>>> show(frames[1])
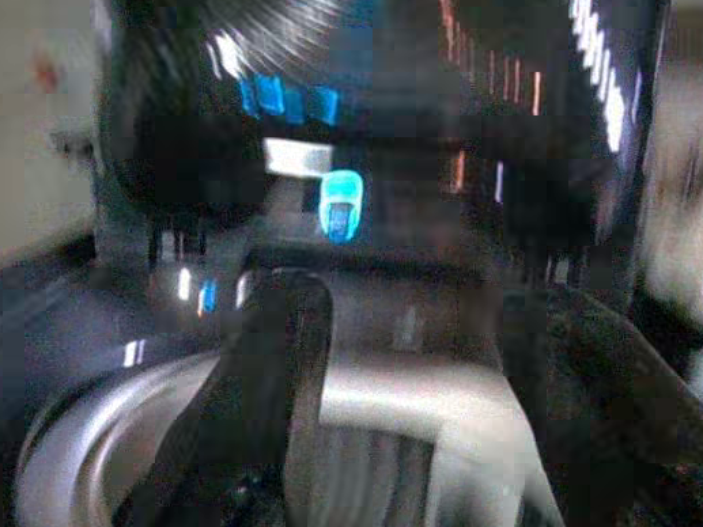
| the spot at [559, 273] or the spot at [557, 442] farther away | The spot at [559, 273]. |
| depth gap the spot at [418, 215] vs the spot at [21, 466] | 3.9 inches. |
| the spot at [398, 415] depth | 21.0 inches. |
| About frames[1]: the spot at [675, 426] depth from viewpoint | 2.4 inches. |
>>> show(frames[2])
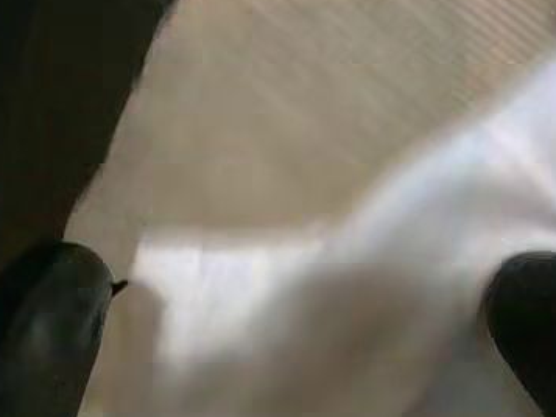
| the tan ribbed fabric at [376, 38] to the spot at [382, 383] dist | 2.3 inches. |
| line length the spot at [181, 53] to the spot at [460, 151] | 2.0 inches. |
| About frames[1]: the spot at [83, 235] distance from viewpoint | 19.6 inches. |
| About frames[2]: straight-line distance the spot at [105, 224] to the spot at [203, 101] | 1.5 inches. |
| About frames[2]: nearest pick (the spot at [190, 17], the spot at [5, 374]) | The spot at [5, 374]. |
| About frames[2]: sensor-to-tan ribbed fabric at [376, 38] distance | 4.1 inches. |
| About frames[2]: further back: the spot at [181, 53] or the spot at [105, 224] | The spot at [105, 224]. |
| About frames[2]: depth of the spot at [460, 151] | 4.1 inches. |
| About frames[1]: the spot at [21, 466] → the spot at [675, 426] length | 16.4 inches. |
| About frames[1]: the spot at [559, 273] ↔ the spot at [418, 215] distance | 5.1 inches. |
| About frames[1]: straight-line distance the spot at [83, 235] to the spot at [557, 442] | 19.8 inches. |
